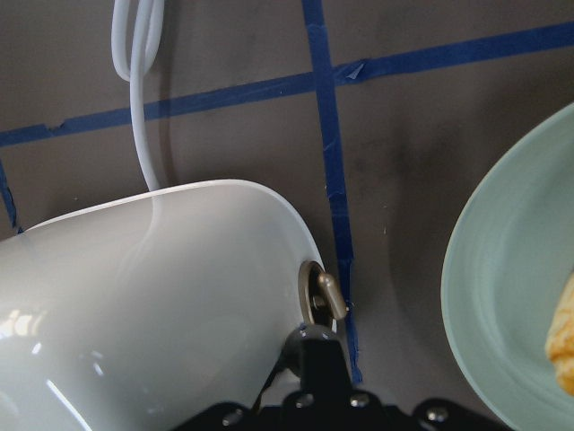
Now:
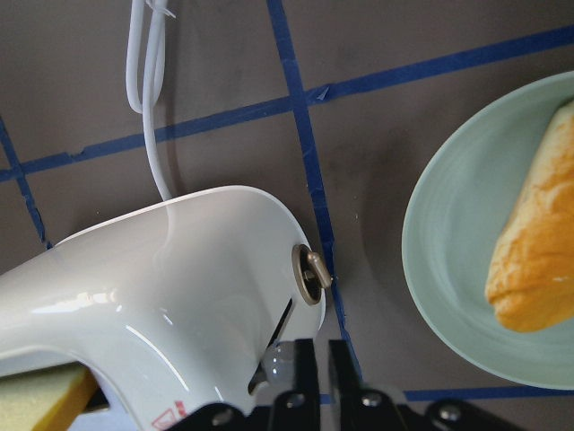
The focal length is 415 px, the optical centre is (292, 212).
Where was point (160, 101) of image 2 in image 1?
[155, 70]
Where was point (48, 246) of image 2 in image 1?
[19, 232]
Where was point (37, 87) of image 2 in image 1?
[15, 44]
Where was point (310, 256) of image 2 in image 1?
[323, 278]
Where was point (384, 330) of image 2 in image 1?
[405, 374]
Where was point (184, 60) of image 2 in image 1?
[186, 19]
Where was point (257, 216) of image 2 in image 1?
[258, 221]
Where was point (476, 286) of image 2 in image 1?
[531, 334]
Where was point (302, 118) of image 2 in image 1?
[327, 102]
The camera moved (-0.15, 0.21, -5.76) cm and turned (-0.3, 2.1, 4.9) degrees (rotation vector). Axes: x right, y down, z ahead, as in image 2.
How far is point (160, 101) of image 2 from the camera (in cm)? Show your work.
Match in image 1: (155, 70)
Lens distortion: small
Without the rotation = (155, 70) rotated by (0.3, -2.1, -4.9) degrees = (126, 79)
Parallax in x = 126 - 160 = -34 px
Pixels from centre = 126 - 292 = -166 px
Depth = (focal length * move right - pixels from centre * move ahead) / parallax = (415 * (-0.15) - (-166) * (-5.76)) / (-34) = (-62.25 - 956.16) / (-34) = -1018.41 / (-34) = 30.0 cm
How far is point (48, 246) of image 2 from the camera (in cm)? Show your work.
Match in image 1: (19, 232)
Lens distortion: small
Without the rotation = (19, 232) rotated by (0.3, -2.1, -4.9) degrees = (0, 255)
Parallax in x = 0 - 48 = -48 px
Pixels from centre = 0 - 292 = -292 px
Depth = (focal length * move right - pixels from centre * move ahead) / parallax = (415 * (-0.15) - (-292) * (-5.76)) / (-48) = (-62.25 - 1681.92) / (-48) = -1744.17 / (-48) = 36.3 cm
